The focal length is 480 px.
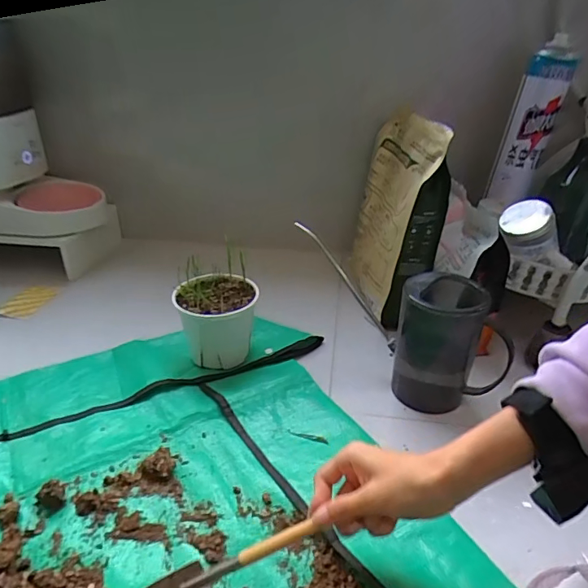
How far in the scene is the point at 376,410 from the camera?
616 millimetres

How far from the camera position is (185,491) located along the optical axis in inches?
19.42

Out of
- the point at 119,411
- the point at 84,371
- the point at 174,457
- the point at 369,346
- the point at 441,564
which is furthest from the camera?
the point at 369,346

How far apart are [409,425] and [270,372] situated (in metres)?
0.194

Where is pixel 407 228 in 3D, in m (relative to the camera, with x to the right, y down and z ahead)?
(0.157, -0.090, 0.662)

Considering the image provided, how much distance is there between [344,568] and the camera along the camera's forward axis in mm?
422

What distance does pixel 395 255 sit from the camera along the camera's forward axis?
68.7cm

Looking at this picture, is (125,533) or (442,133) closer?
(125,533)

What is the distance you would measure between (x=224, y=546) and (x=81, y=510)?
14.9 centimetres

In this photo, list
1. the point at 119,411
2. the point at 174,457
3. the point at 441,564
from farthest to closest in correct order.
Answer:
the point at 119,411 → the point at 174,457 → the point at 441,564

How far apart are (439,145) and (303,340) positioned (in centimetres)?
32.8

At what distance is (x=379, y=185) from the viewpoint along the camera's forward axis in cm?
80.9

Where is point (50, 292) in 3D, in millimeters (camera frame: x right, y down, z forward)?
(-415, -3, 805)

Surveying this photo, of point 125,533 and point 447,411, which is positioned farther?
point 447,411

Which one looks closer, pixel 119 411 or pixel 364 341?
pixel 119 411

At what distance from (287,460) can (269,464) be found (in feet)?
0.066

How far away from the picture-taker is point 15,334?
76.6 centimetres

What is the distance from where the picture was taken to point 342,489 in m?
0.411

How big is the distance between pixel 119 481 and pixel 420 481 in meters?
0.316

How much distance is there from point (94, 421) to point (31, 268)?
0.479 metres

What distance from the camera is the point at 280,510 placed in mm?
478

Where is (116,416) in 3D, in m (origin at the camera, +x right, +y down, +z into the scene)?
(-0.218, 0.151, 0.581)

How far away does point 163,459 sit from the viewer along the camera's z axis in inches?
20.10
